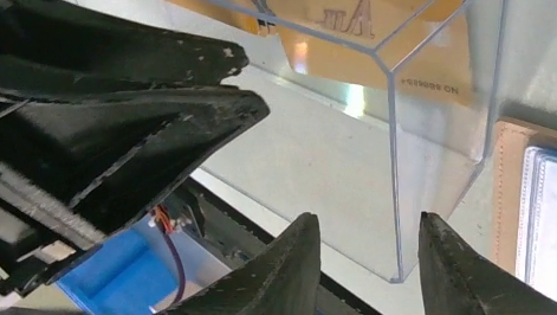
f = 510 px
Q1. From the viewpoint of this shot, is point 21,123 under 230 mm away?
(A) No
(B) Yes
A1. B

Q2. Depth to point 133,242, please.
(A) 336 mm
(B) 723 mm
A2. B

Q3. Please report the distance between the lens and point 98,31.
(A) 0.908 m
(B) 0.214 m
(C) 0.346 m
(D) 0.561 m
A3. B

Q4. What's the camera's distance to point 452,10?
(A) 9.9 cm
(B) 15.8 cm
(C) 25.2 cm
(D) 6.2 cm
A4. B

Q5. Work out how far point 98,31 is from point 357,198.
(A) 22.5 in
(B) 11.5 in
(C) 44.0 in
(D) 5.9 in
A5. D

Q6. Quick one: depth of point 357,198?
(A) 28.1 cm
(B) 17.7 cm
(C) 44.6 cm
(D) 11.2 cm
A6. A

